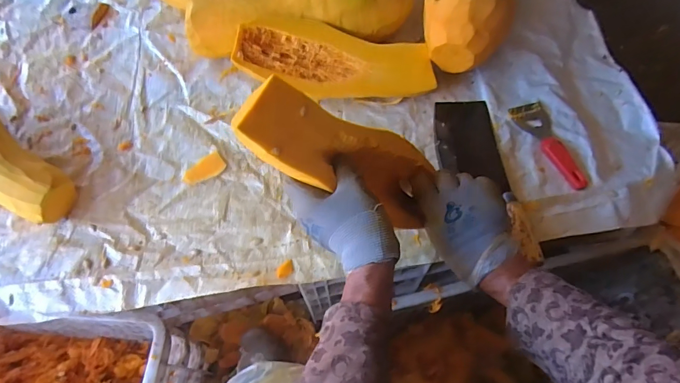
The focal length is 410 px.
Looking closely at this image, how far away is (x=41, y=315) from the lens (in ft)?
1.667

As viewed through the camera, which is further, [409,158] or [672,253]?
[672,253]

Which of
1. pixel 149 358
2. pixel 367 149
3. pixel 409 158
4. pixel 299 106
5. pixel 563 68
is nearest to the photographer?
pixel 299 106

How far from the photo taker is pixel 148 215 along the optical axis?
0.563 metres

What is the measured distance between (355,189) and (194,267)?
10.38 inches

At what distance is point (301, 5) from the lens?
623mm

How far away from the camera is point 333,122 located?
418mm

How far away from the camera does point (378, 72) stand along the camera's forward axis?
2.046 ft

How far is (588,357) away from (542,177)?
11.79 inches

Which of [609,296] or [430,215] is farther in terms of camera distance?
[609,296]

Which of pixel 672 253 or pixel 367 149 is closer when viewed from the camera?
pixel 367 149

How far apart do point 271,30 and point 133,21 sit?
1.006ft

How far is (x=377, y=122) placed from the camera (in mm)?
622

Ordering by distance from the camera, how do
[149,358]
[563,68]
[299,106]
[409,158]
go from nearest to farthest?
1. [299,106]
2. [409,158]
3. [149,358]
4. [563,68]

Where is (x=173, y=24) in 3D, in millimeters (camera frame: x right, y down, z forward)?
(-297, -297, 729)

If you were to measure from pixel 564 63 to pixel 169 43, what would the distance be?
697 millimetres

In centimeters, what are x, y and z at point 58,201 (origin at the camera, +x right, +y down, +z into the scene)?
(-37.1, 1.3, 54.1)

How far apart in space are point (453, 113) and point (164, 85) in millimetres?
466

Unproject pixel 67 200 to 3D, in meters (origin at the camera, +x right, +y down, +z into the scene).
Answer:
(-0.368, 0.012, 0.553)

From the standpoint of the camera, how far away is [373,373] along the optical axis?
332mm

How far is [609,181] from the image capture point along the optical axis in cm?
58.9

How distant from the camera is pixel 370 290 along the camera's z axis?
0.362 meters

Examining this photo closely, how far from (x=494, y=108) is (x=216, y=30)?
0.450 metres
